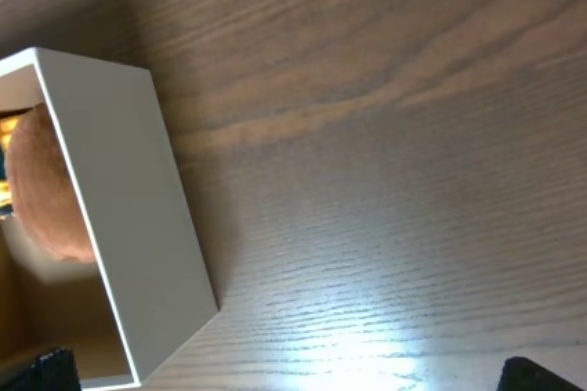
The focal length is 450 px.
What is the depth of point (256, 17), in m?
0.290
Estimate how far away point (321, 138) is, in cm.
29.3
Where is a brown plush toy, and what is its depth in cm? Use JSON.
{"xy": [44, 198], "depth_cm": 26.1}
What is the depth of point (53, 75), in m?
0.236
